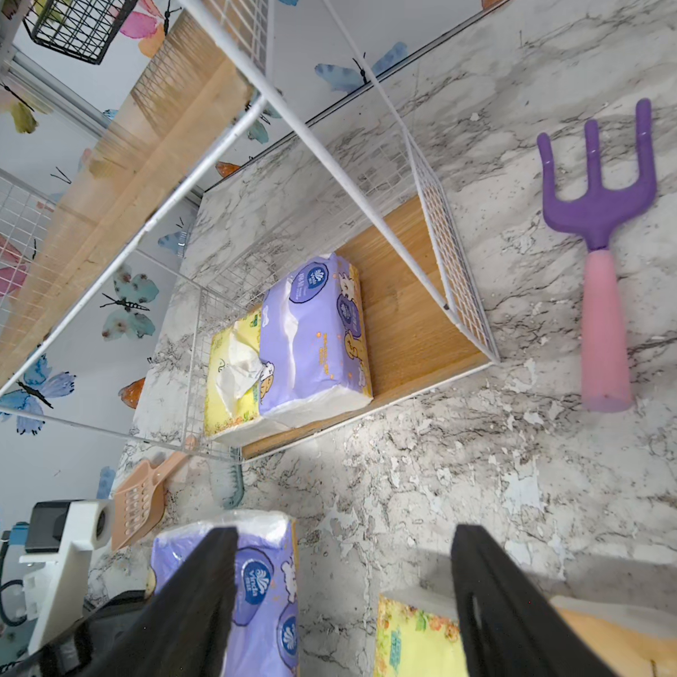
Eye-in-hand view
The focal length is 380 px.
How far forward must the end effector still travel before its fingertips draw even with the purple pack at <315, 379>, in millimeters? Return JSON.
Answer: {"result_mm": 203}
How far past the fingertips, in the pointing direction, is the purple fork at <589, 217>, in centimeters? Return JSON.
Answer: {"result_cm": 22.8}
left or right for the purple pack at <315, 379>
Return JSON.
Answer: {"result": "left"}
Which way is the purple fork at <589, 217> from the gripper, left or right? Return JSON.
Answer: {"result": "right"}
